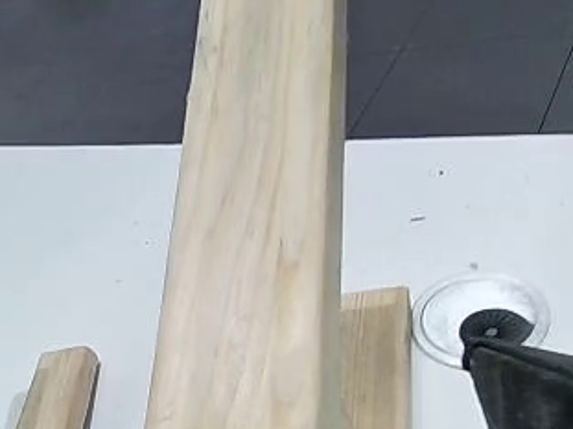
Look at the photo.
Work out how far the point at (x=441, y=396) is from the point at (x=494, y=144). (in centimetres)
18 cm.
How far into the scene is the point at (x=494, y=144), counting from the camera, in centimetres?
38 cm.
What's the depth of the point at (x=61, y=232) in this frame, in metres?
0.47 m.
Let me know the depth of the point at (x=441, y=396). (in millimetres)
257 mm.
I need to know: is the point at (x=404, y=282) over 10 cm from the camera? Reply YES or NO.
YES.
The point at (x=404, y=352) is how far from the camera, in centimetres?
27 cm.
